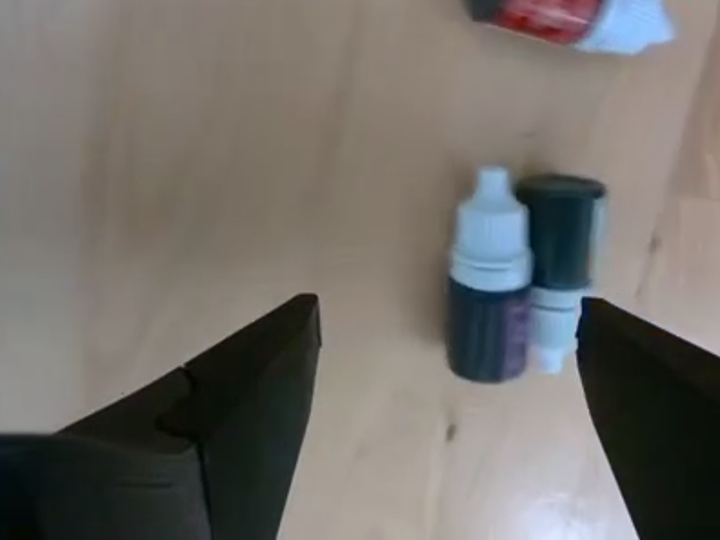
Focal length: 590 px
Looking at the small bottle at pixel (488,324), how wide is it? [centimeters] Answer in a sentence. Edge to edge, the small bottle at pixel (488,324) spans 1.8 cm.
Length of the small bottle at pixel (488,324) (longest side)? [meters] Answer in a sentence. Based on the photo, the length of the small bottle at pixel (488,324) is estimated at 0.050 m.
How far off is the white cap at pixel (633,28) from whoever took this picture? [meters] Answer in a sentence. Measured from the camera, the white cap at pixel (633,28) is 0.124 m away.
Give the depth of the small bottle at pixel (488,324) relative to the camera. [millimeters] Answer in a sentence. The range from the camera to the small bottle at pixel (488,324) is 131 mm.
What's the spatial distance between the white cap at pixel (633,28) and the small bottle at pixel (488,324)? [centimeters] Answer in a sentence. Going straight from the white cap at pixel (633,28) to the small bottle at pixel (488,324) covers 7.1 cm.
